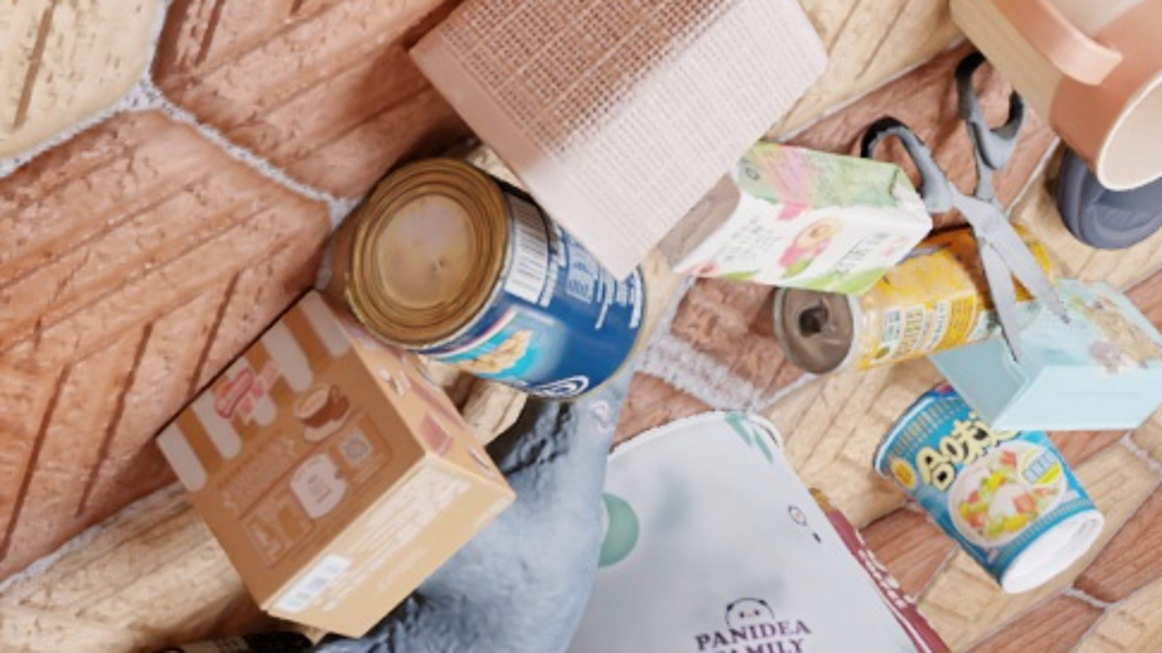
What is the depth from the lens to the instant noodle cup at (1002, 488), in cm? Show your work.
Edge pixels: (911, 404), (1077, 562)
Actual size parallel to the image plane ≈ 13.3 cm
Apparent size = √((1077 − 911)² + (562 − 404)²) = 229 px
Focal length ≈ 2190 px
Depth = focal length × actual size / apparent size = 2190 × 13.3 / 229 = 127.2 cm
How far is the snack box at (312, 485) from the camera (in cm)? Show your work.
Edge pixels: (229, 363), (425, 580)
Actual size parallel to the image plane ≈ 11.8 cm
Apparent size = √((425 − 229)² + (580 − 363)²) = 292 px
Depth = focal length × actual size / apparent size = 2190 × 11.8 / 292 = 88.5 cm
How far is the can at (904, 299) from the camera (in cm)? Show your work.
Edge pixels: (777, 339), (983, 276)
Actual size parallel to the image plane ≈ 10.7 cm
Apparent size = √((983 − 777)² + (339 − 276)²) = 215 px
Depth = focal length × actual size / apparent size = 2190 × 10.7 / 215 = 109.0 cm
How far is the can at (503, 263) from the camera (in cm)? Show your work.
Edge pixels: (349, 215), (632, 351)
Actual size parallel to the image plane ≈ 12.3 cm
Apparent size = √((632 − 349)² + (351 − 215)²) = 314 px
Depth = focal length × actual size / apparent size = 2190 × 12.3 / 314 = 85.8 cm
